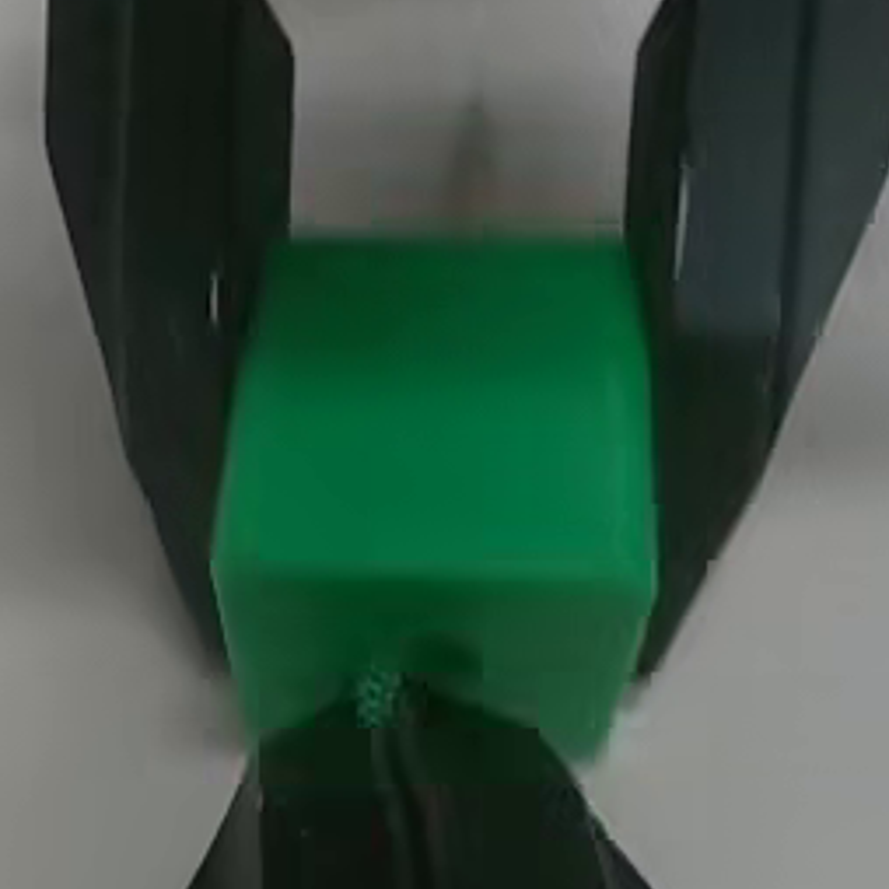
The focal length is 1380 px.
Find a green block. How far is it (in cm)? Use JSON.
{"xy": [435, 519], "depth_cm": 8.7}
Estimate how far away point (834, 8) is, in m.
0.088
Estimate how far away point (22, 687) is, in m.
0.111
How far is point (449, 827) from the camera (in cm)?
7.7
